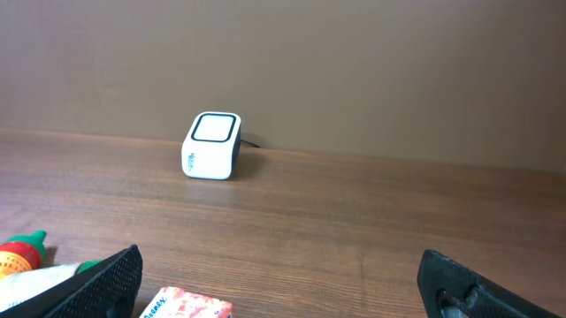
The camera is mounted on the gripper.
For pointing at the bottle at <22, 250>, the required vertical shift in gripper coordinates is down.
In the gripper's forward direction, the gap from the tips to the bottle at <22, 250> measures 0.151 metres.
